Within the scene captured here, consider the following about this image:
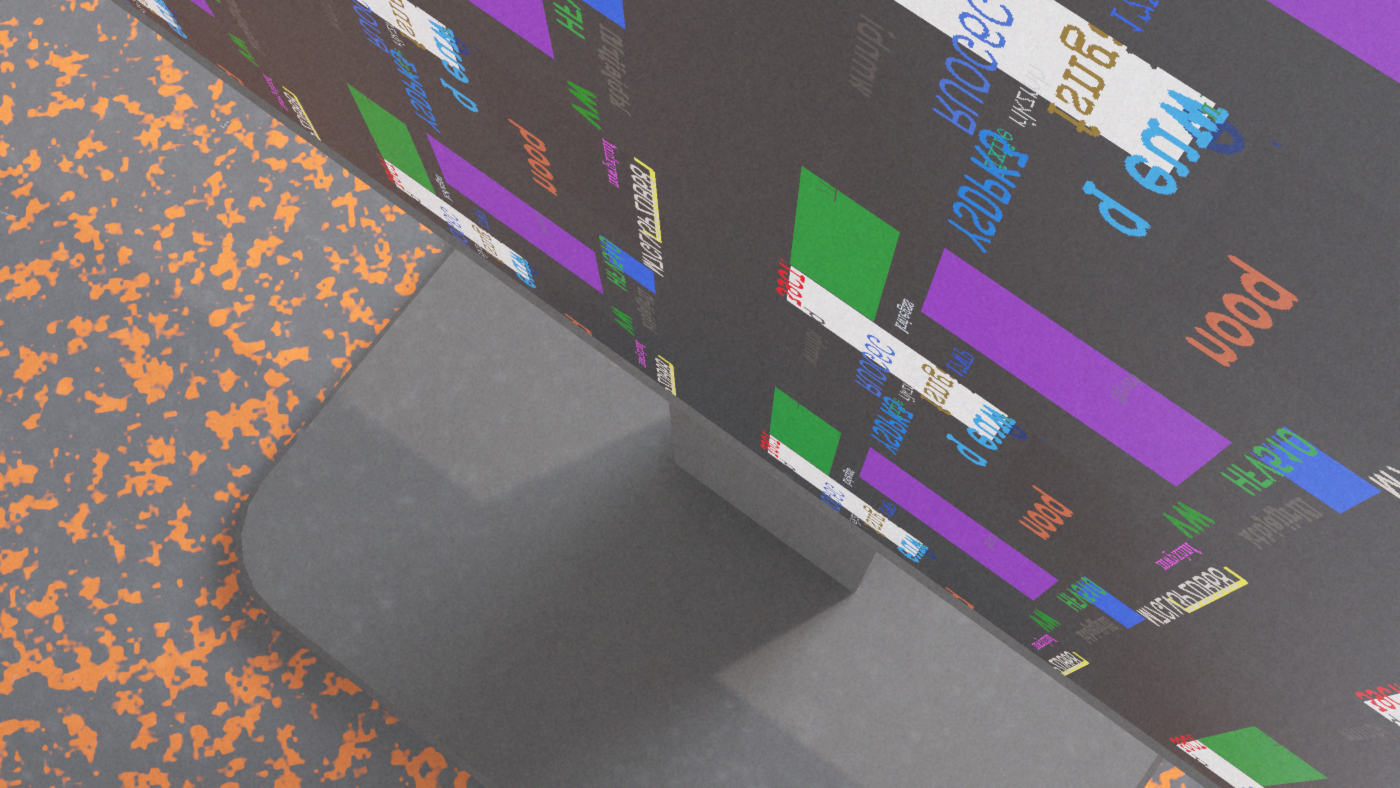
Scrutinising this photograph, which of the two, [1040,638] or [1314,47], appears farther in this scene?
[1040,638]

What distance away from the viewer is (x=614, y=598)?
411 mm

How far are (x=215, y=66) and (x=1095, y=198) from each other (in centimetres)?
23.1

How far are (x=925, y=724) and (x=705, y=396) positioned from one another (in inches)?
5.93

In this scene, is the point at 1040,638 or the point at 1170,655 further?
the point at 1040,638

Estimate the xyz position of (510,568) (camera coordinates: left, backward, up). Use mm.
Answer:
(47, -413, -43)

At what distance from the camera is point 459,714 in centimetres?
40.4

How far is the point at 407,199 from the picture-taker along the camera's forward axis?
12.15 inches

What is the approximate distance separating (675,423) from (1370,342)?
10.16 inches

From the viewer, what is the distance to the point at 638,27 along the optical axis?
167 mm

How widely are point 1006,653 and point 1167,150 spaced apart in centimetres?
29.9

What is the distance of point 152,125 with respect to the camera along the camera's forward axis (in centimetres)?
45.7

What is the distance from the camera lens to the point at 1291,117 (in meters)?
0.108

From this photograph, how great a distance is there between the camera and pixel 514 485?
1.374 feet

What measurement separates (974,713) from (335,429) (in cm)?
17.4

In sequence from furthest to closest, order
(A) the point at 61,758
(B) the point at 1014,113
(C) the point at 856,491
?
(A) the point at 61,758 → (C) the point at 856,491 → (B) the point at 1014,113

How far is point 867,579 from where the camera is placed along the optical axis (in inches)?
16.21

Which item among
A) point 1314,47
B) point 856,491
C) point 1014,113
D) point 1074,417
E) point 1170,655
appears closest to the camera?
point 1314,47

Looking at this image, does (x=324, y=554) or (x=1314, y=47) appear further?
(x=324, y=554)

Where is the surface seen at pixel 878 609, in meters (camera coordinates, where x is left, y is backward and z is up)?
(-0.044, -0.410, -0.053)

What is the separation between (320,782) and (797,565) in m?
0.129

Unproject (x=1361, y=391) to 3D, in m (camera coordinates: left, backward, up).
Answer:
(-0.053, -0.133, 0.000)

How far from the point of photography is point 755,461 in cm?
30.7
